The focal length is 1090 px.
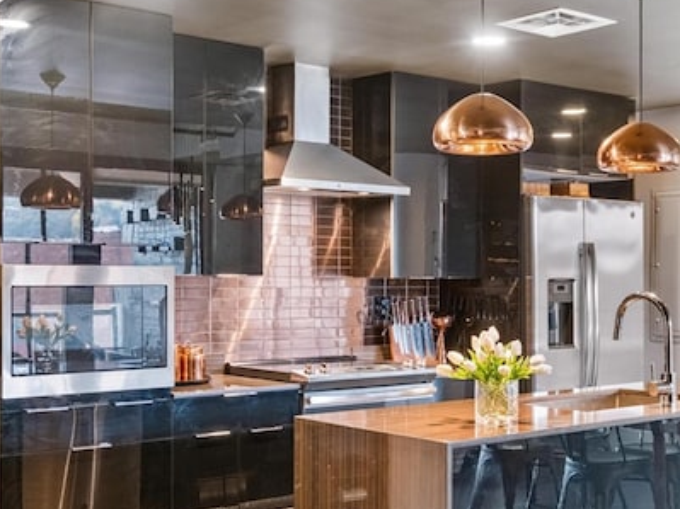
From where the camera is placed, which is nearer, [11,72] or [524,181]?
[11,72]

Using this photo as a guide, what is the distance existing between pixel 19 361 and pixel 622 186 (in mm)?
4014

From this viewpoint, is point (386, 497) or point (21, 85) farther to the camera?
point (21, 85)

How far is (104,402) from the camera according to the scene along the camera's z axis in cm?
446

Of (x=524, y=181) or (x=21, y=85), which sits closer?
(x=21, y=85)

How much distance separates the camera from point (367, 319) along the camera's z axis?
622 cm

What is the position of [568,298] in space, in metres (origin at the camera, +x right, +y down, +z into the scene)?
(1.30, 0.25, 6.14)

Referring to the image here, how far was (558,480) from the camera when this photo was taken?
10.9 ft

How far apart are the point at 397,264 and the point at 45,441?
2248 mm

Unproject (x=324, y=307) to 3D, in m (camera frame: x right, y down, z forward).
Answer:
(-0.08, 0.29, 6.04)

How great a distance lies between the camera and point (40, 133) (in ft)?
14.2

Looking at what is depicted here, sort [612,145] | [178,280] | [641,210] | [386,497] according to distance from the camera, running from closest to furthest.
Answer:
[386,497] → [612,145] → [178,280] → [641,210]

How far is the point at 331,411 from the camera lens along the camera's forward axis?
520 centimetres

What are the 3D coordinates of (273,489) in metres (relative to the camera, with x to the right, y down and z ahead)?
(-0.30, 1.07, 4.99)

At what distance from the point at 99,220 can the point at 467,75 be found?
231 cm

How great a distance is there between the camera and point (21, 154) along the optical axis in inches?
169

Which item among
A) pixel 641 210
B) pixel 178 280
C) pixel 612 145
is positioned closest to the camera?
pixel 612 145

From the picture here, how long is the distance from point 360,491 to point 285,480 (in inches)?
72.5

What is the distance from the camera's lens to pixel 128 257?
4650 mm

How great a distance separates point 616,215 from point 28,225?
11.5ft

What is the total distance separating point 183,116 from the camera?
497 centimetres

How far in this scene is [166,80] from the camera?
4741mm

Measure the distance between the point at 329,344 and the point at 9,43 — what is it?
8.25 ft
